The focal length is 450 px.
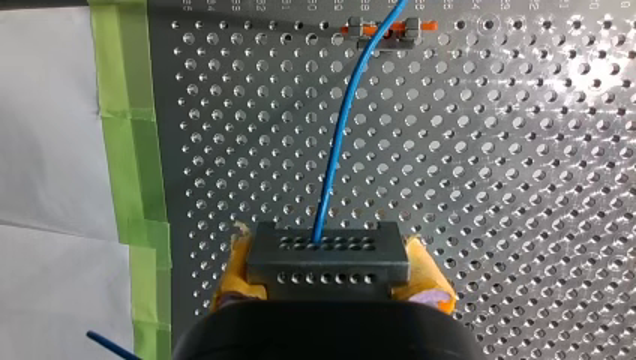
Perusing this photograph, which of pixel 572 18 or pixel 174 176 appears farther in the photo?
pixel 174 176

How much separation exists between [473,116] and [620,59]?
10.6 cm

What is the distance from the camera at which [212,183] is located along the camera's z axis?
0.397 meters

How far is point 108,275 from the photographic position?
44.3 centimetres

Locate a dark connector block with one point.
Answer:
(327,251)

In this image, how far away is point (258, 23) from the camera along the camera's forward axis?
353 mm

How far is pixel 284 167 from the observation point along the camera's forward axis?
0.383 m

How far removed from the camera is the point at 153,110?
38.6 cm

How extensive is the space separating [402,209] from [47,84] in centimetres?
32.5

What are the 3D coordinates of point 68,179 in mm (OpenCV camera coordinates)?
(-232, -12, 418)

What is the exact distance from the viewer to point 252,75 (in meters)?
0.365

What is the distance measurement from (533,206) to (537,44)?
124mm

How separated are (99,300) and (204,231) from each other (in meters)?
0.143

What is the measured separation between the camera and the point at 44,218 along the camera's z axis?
17.14 inches

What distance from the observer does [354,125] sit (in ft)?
1.194

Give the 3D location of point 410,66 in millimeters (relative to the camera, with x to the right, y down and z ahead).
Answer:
(69, -96, 345)

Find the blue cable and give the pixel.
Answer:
(338,141)

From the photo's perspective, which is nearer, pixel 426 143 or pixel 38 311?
pixel 426 143

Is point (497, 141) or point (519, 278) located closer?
point (497, 141)
